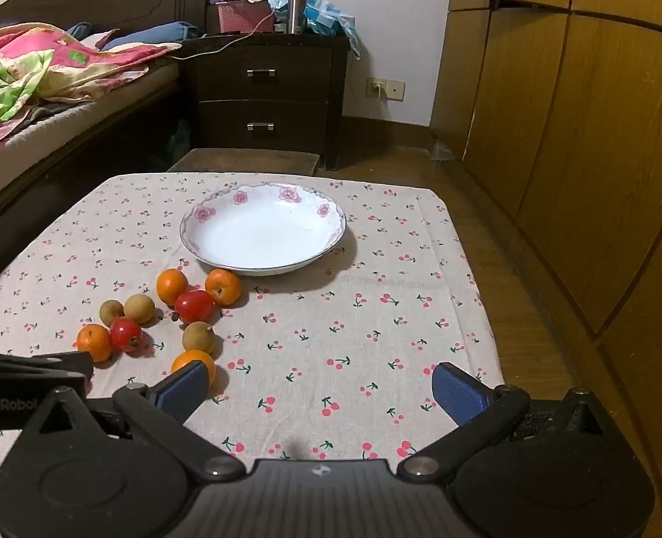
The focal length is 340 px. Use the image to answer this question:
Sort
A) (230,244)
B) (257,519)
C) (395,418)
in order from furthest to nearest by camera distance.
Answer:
(230,244) → (395,418) → (257,519)

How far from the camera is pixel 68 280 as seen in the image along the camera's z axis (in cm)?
30.9

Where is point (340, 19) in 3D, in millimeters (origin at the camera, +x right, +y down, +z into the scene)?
(41, -861, 948)

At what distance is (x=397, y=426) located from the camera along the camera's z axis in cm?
22.9

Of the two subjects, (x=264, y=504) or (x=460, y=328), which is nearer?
(x=264, y=504)

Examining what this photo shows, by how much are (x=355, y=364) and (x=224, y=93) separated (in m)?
1.078

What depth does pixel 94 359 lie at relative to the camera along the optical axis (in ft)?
0.753

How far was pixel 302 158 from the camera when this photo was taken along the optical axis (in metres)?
0.639

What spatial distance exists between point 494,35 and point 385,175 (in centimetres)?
67.9

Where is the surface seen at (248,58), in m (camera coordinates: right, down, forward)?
(-0.264, -0.696, 0.944)

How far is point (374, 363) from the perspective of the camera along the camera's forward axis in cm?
27.4

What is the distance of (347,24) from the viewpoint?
0.990 m

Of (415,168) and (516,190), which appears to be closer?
(516,190)

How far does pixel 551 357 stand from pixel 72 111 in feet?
3.675

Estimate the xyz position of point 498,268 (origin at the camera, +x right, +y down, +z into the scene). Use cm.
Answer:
(46.6, -0.6, 87.1)

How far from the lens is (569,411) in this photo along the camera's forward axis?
6.6 centimetres

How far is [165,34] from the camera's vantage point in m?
0.872

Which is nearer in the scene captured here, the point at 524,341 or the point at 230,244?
the point at 230,244

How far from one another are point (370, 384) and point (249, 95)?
107.4 cm

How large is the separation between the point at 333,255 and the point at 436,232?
0.149m

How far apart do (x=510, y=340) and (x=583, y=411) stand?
0.701 m

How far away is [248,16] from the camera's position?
1031 mm

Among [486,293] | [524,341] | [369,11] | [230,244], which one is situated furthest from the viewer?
[369,11]
